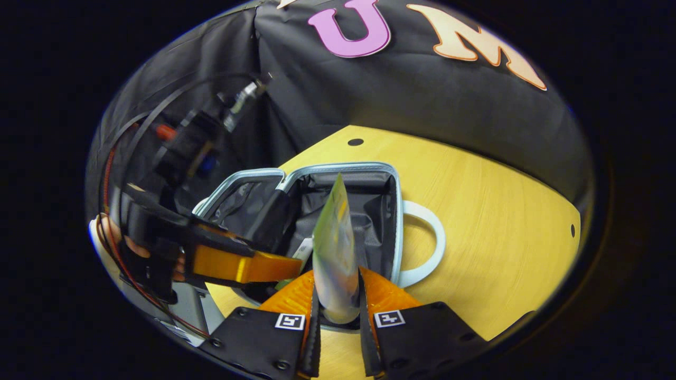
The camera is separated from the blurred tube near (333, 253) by 84 mm.
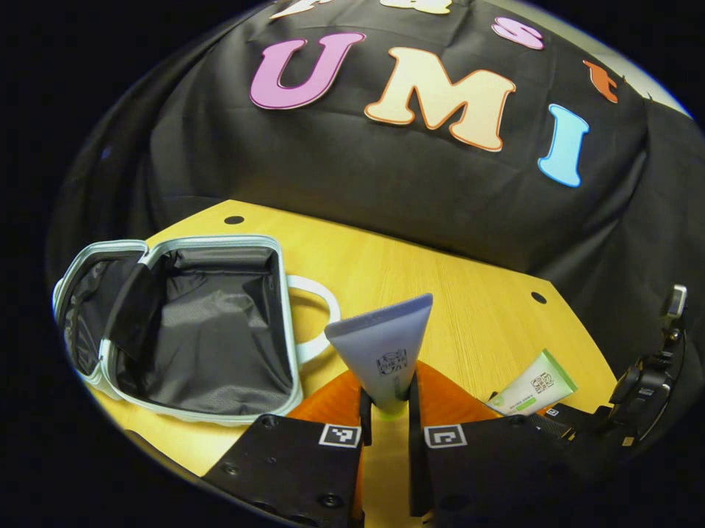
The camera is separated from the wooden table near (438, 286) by 431 mm.
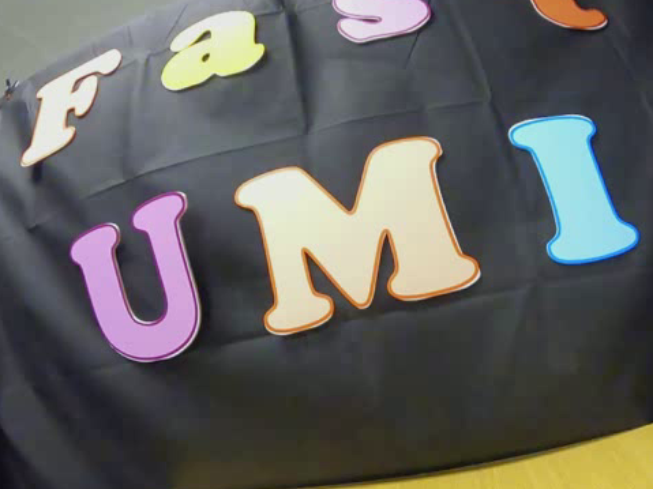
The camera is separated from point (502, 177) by 747 mm.
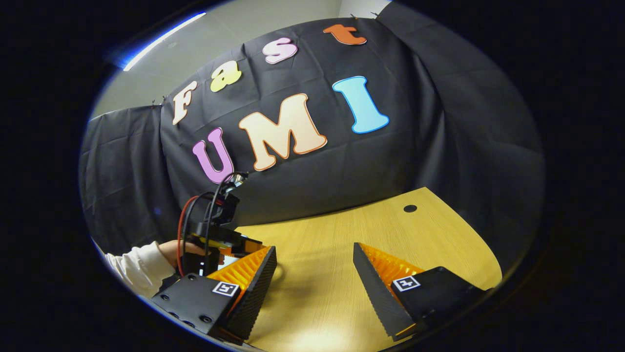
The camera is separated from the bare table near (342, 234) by 583 mm.
